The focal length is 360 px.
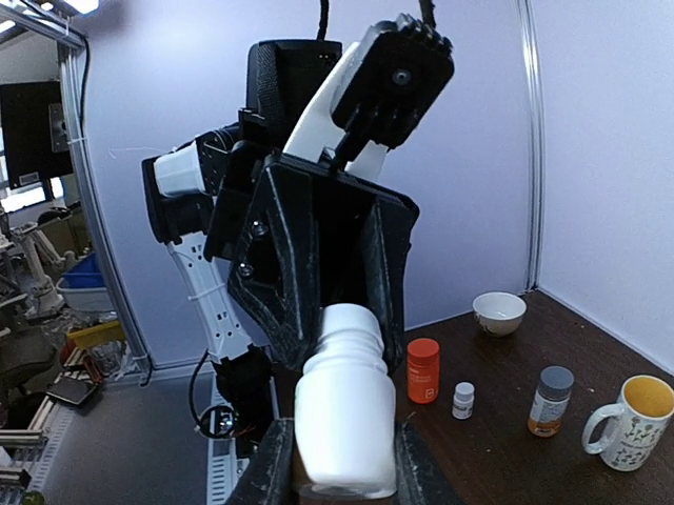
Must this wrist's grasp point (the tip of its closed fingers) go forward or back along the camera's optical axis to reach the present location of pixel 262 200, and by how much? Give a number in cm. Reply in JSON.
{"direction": "forward", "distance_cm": 4.7}

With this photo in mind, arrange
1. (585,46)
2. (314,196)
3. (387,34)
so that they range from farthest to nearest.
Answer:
(585,46) > (314,196) > (387,34)

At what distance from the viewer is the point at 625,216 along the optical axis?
579 mm

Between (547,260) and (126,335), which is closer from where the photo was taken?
(126,335)

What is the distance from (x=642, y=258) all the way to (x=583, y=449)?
406 millimetres

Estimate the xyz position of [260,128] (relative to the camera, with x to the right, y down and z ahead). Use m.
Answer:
(-0.055, -0.081, 0.227)

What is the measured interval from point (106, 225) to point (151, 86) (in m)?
0.284

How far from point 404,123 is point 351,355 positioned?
0.095 meters

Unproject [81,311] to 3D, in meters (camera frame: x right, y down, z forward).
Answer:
(-0.707, 0.169, 0.783)

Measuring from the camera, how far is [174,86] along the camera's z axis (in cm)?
56.6

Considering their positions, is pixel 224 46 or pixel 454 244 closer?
pixel 224 46

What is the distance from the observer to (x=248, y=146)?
0.155 meters

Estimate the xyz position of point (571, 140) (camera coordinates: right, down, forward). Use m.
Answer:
(0.532, -0.254, 0.686)

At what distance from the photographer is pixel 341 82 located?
0.461 feet

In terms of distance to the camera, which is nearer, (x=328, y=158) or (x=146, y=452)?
(x=328, y=158)

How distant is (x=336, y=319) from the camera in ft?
0.352

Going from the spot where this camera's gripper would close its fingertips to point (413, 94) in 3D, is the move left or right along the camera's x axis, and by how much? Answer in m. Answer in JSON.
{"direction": "right", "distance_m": 0.026}

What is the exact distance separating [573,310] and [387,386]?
0.853m

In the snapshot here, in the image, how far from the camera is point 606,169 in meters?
0.607

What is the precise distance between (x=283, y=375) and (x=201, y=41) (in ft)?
2.193

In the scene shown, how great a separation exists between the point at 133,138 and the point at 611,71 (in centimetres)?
95.6

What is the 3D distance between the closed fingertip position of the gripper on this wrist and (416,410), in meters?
0.522

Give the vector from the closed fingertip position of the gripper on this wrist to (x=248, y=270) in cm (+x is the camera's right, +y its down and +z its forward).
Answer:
(-4.3, -4.5, 6.1)

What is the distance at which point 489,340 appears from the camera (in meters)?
0.700

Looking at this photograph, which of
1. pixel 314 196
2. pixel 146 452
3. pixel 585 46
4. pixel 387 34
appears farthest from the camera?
pixel 585 46

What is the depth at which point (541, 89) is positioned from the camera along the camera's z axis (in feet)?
2.401

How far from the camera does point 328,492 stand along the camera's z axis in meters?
0.071
